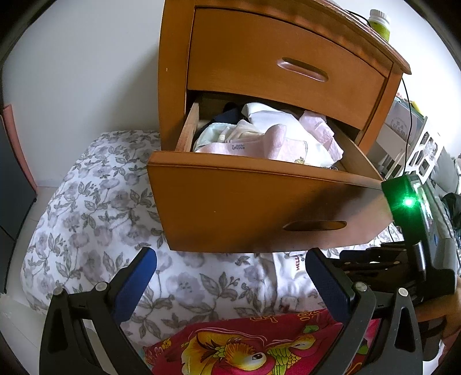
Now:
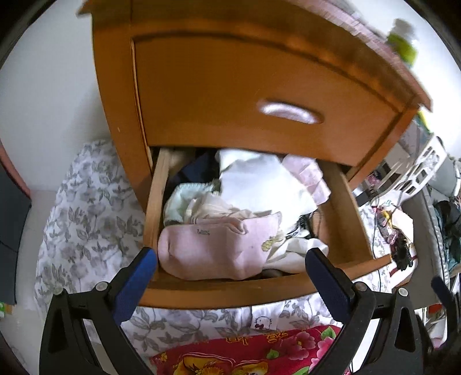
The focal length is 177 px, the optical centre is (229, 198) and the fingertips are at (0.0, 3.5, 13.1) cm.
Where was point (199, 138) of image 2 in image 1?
[232, 85]
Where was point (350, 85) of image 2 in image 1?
[343, 52]
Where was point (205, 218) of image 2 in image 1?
[239, 138]
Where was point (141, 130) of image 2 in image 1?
[185, 73]
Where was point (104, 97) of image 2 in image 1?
[162, 39]
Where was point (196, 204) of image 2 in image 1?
[230, 130]
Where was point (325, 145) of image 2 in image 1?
[333, 103]
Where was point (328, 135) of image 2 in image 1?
[333, 93]
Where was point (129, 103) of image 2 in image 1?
[182, 46]
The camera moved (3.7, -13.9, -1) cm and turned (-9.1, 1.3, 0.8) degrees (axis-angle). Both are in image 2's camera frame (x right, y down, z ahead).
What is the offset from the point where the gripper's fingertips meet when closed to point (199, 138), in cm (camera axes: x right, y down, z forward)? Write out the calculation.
Match in image 1: (232, 85)
Lens distortion: too large to triangulate
Depth ≈ 22.2 cm
Right of the camera ≈ -4.0 cm
Down from the camera ≈ -7.9 cm
Offset = (right, down, depth) - fingertips = (-4.0, -7.9, 22.2) - (0.0, 3.5, 13.1) = (-4.0, -11.4, 9.1) cm
Between the fingers? no
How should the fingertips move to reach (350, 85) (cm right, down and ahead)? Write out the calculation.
Match in image 1: (343, 52)
Lens distortion: too large to triangulate
Depth ≈ 14.7 cm
Right of the camera ≈ 15.0 cm
Down from the camera ≈ -14.0 cm
Offset = (right, down, depth) - fingertips = (15.0, -14.0, 14.7) - (0.0, 3.5, 13.1) = (15.0, -17.5, 1.6) cm
Between the fingers? no
